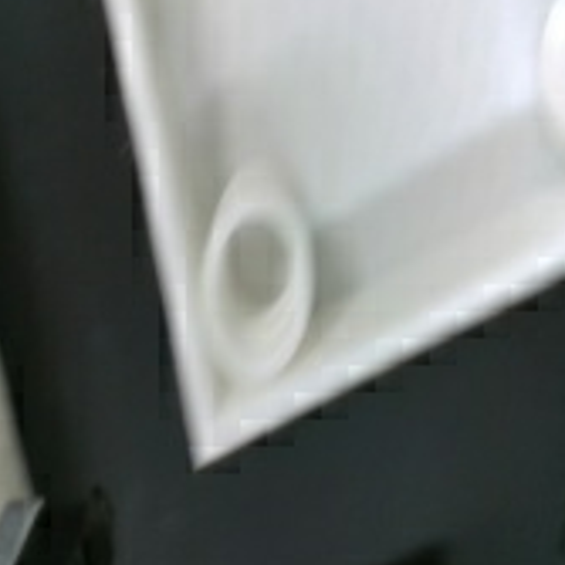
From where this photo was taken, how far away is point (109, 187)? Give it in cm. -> 17.7 cm
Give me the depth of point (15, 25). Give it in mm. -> 167 mm
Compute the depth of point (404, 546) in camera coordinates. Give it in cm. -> 20.6 cm
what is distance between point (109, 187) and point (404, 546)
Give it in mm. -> 131 mm
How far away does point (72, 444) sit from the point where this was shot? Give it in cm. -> 19.4 cm
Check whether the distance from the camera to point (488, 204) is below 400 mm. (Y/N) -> Y
